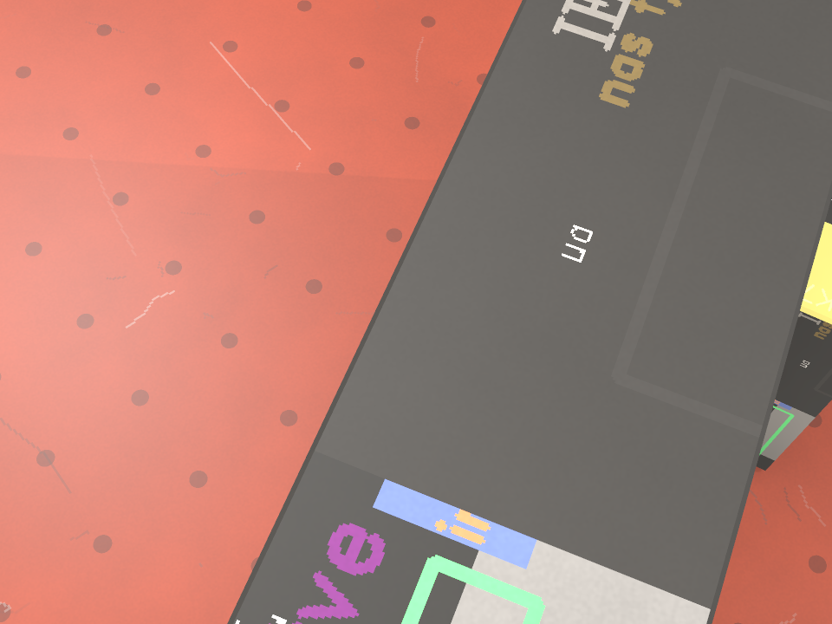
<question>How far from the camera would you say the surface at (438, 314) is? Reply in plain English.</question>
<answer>The surface at (438, 314) sits about 6.4 in away.</answer>
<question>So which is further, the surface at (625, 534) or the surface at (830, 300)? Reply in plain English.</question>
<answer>The surface at (830, 300) is further away.</answer>
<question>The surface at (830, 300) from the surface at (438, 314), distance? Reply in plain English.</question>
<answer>Around 5.0 in, point to point.</answer>
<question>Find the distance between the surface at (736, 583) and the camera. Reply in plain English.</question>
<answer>The depth is 12.1 in.</answer>
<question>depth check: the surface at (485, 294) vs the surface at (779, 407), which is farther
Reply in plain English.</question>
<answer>The more distant is the surface at (779, 407).</answer>
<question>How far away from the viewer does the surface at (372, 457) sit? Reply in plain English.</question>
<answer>It's about 6.0 in away.</answer>
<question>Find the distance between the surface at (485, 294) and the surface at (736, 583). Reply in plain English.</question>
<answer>Roughly 7.0 in in a straight line.</answer>
